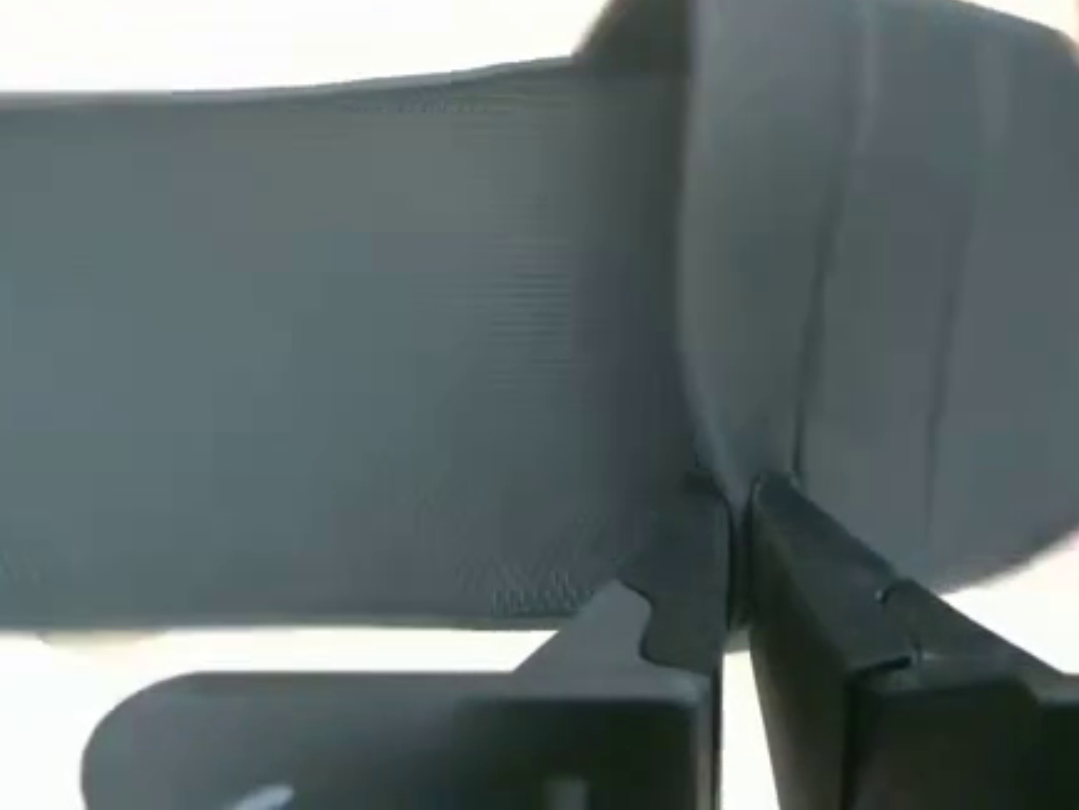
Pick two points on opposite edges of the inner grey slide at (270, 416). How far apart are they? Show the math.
True span ≈ 8.6 cm
Endpoints: (265, 95), (274, 616)
Apparent span = √((274 - 265)² + (616 - 95)²) = 521 px
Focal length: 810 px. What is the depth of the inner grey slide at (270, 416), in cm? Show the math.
Distance from the camera = focal length · true span / apparent span = 810 · 8.6 / 521 = 13.4 cm
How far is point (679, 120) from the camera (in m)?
0.133
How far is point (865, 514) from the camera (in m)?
0.134
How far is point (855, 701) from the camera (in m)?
0.060
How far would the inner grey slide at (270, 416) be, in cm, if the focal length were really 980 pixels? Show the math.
Distance from the camera = focal length · true span / apparent span = 980 · 8.6 / 521 = 16.2 cm
